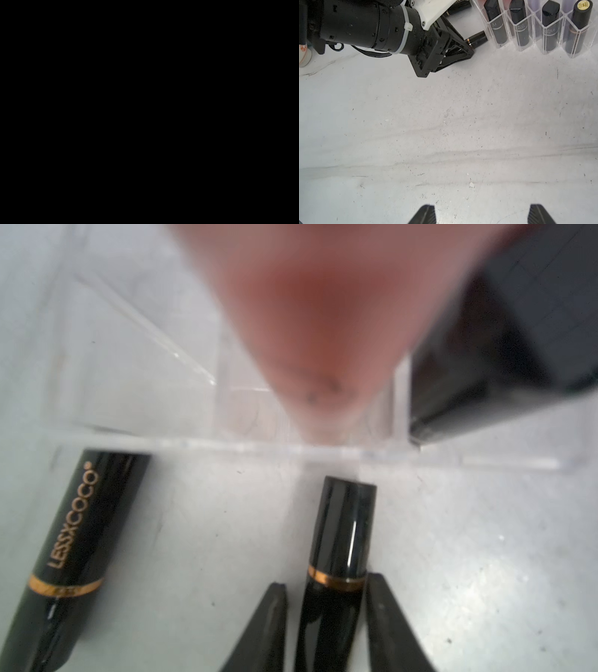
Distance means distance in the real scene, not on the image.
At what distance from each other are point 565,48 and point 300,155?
571 millimetres

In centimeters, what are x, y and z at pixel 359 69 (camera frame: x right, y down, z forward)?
(-19.7, -9.1, 46.1)

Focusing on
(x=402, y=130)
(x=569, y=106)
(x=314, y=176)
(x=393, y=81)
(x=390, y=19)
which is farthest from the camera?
(x=314, y=176)

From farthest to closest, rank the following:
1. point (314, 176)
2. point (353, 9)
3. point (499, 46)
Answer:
1. point (314, 176)
2. point (499, 46)
3. point (353, 9)

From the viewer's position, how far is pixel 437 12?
0.738 ft

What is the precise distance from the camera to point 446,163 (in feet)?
0.99

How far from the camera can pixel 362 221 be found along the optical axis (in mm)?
350

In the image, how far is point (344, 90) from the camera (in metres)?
0.46

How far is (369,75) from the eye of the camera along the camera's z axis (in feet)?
1.44

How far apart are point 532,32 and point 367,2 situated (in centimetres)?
21.0

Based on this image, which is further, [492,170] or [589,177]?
[492,170]

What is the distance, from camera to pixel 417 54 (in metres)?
0.26

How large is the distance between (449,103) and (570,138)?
19.7 cm

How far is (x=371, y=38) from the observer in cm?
21.0

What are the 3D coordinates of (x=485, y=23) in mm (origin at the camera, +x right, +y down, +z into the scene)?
(61, -134, 291)

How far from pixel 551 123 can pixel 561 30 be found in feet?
0.39

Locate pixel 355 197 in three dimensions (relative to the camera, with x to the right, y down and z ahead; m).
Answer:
(-0.163, 0.143, 0.370)

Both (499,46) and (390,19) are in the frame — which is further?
(499,46)

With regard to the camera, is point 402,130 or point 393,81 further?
point 393,81

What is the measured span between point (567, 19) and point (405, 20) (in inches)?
7.68

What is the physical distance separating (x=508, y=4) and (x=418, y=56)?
14.4 cm

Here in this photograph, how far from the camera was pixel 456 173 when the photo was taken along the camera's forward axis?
0.29 meters

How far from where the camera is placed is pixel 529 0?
0.22 metres
